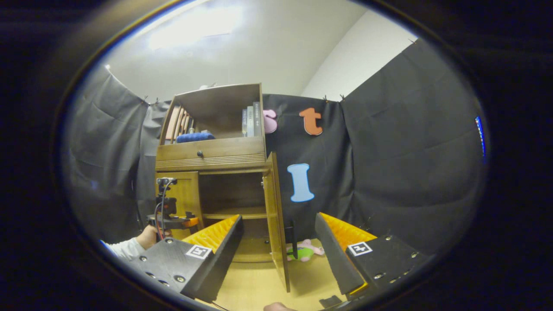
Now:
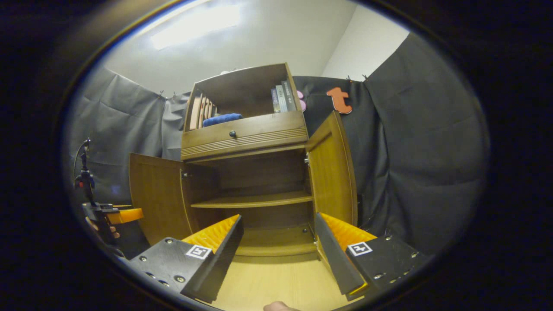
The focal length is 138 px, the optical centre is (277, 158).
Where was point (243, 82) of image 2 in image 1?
[219, 99]
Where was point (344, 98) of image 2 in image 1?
[316, 119]
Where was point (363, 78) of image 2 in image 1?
[340, 98]
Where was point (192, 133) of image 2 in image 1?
[166, 147]
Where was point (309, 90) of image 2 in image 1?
[283, 110]
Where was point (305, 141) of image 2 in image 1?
[262, 166]
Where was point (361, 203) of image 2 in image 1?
hidden
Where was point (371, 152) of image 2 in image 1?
[336, 173]
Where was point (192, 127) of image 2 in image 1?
[168, 137]
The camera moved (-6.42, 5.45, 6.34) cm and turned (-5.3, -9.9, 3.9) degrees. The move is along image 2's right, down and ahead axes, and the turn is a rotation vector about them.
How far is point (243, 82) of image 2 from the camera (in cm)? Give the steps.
Match in image 1: (219, 99)
Lens distortion: too large to triangulate
Depth by eye ≈ 77.7 cm
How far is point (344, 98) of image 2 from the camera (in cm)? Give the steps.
Match in image 1: (316, 119)
Lens distortion: too large to triangulate
Depth by eye ≈ 101.3 cm
